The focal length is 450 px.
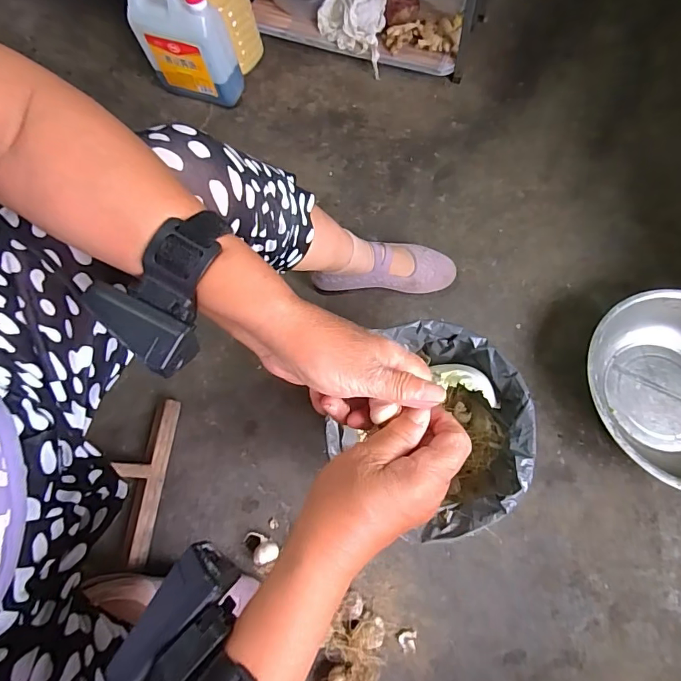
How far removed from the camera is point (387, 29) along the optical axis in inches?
32.27

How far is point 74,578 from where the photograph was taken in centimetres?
38.1

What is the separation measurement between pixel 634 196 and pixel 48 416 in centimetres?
92.7

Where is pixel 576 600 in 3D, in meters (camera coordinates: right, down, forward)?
(0.317, 0.339, 0.606)

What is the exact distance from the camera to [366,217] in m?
0.804

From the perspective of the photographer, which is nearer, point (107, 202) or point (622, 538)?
point (107, 202)

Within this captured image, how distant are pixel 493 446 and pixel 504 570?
221mm

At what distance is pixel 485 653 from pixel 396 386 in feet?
1.674

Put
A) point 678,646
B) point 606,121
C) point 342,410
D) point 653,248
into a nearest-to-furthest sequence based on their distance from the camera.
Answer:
point 342,410, point 678,646, point 653,248, point 606,121

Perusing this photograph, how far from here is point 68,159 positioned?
0.868ft

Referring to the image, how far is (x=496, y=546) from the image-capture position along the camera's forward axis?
2.097ft

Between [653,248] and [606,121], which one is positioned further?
[606,121]

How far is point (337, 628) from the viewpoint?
0.592 m

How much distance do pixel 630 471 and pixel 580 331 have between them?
21.7 centimetres

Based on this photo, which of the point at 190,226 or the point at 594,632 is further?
the point at 594,632

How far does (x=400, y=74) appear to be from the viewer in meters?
0.884

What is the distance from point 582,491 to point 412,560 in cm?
26.1

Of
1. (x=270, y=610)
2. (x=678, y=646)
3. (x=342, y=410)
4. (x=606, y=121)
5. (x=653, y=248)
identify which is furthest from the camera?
(x=606, y=121)

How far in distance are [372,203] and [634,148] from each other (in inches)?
20.75

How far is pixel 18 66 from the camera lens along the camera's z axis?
0.260m

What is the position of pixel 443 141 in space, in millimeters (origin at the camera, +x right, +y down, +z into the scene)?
(206, -396, 828)

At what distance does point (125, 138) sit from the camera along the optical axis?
0.916ft

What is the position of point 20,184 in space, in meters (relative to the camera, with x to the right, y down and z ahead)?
(-0.185, -0.094, 0.273)
